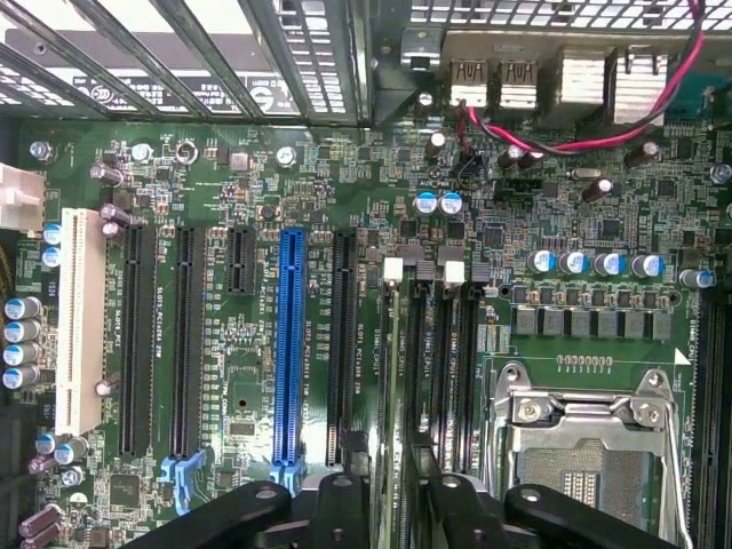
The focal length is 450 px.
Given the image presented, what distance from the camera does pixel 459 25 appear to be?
0.14 m

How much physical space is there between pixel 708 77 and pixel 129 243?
22.3 cm

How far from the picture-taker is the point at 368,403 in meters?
0.18

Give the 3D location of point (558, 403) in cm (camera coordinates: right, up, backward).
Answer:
(7.5, -4.8, -17.4)

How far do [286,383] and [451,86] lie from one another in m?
0.12

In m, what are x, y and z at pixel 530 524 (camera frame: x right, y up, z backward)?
(0.032, -0.047, -0.087)

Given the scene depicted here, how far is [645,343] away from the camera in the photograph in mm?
176

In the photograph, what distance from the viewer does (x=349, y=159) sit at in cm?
17.9

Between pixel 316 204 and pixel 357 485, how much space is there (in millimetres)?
112

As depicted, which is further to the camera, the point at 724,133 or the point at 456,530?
the point at 724,133

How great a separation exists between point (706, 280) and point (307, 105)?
0.16 m

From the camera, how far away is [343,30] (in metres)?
0.11

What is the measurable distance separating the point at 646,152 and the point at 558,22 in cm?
6.1

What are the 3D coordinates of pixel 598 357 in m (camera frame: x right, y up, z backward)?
(0.092, -0.031, -0.177)

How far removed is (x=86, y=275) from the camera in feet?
0.56

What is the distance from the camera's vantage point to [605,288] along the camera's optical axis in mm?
176

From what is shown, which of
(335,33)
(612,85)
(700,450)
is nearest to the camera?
(335,33)

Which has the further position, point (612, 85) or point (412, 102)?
point (412, 102)

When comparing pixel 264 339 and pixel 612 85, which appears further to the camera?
pixel 264 339

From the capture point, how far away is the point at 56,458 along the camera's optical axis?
0.17 metres

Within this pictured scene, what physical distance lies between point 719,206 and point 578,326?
7.5 cm

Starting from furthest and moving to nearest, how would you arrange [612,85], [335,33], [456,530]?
[612,85] → [335,33] → [456,530]

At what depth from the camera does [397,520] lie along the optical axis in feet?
0.58
